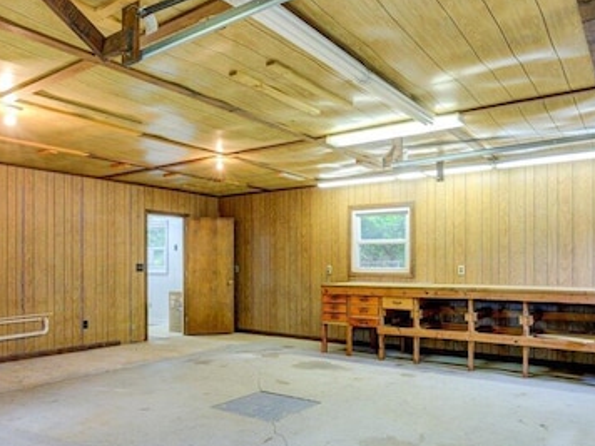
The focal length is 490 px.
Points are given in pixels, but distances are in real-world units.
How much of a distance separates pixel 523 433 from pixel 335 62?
2848 millimetres

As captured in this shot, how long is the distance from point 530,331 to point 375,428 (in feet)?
9.74

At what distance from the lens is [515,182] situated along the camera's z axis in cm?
629

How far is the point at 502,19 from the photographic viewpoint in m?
2.72

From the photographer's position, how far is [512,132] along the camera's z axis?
5.00 meters

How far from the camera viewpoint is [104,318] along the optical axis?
23.2 feet

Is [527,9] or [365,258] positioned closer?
[527,9]

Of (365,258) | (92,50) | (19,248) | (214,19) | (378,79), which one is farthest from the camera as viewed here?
(365,258)

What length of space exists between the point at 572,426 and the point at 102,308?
19.8 feet

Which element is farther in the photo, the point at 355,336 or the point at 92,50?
the point at 355,336

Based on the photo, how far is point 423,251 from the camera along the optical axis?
22.5 feet

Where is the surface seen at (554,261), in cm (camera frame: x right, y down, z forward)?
(306, 48, 595)

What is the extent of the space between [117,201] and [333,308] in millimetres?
3650

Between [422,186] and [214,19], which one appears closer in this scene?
[214,19]

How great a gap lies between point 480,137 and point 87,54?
12.6 ft

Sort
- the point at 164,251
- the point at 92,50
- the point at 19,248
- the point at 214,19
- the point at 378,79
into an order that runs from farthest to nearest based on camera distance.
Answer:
the point at 164,251, the point at 19,248, the point at 378,79, the point at 92,50, the point at 214,19

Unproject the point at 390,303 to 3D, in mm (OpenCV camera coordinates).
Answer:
(1148, 1015, 6071)

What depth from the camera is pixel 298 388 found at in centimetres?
465

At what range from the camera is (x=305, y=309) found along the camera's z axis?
7958 mm

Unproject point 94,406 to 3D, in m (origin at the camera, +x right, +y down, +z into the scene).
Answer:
(-1.71, 1.55, 3.93)

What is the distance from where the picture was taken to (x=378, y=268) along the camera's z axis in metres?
7.29

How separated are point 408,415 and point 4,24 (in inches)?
148

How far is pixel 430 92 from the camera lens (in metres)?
3.82
